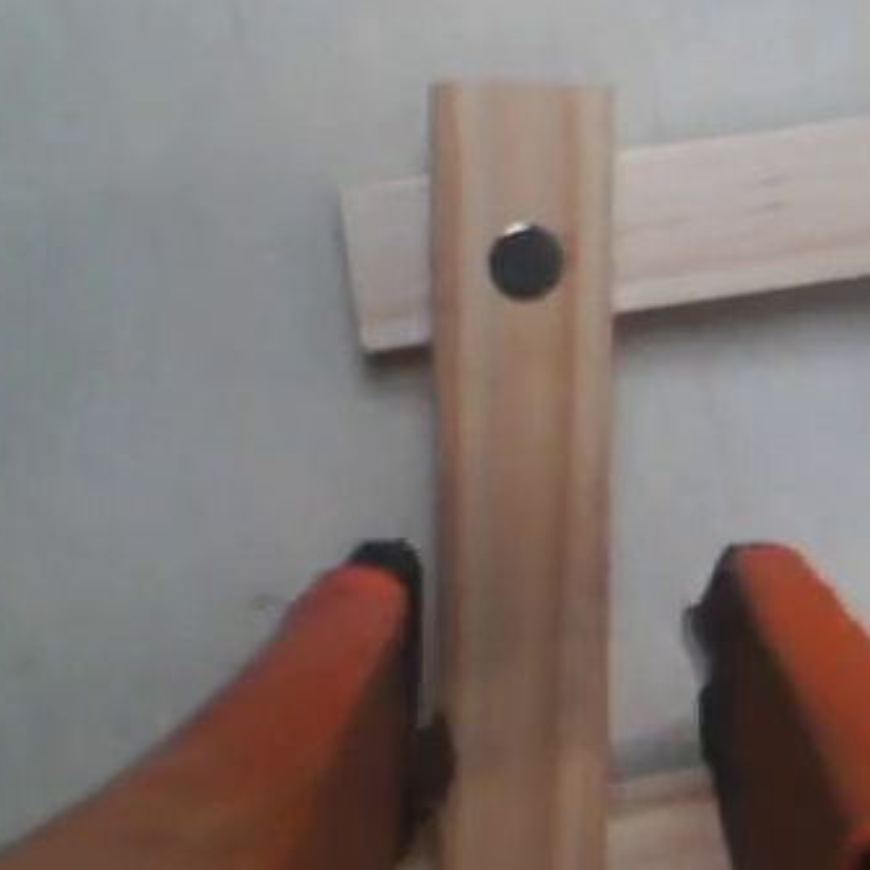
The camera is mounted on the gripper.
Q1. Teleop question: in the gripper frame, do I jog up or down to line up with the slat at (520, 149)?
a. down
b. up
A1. b

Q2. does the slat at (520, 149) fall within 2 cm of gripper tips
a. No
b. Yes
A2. a

